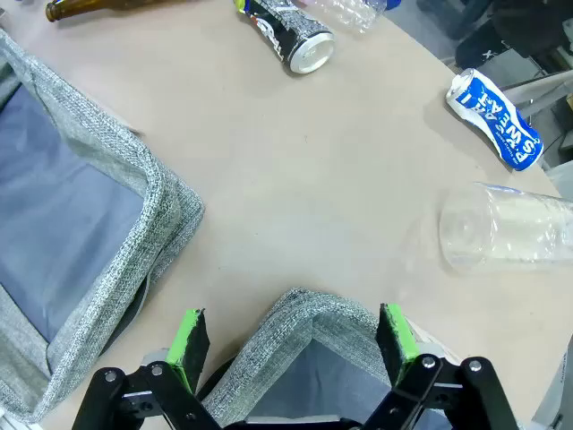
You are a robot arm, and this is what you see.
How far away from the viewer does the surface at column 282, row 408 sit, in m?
0.239
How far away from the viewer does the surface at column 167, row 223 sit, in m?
0.186
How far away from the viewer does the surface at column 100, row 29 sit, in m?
0.271
